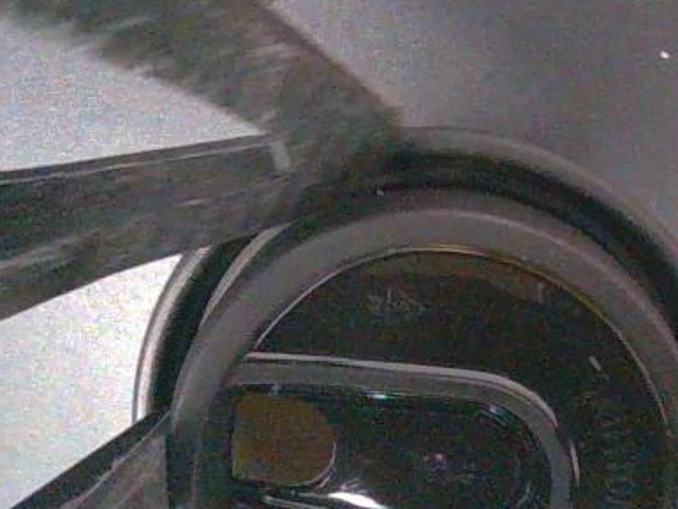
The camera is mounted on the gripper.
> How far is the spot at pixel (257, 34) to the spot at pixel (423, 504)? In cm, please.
6.4
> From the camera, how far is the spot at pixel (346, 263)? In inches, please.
3.3
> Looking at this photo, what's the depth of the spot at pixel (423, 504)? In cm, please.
9.3
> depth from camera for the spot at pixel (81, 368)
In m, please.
0.228
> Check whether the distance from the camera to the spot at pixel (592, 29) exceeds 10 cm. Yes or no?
yes
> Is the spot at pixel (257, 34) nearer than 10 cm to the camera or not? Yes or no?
yes
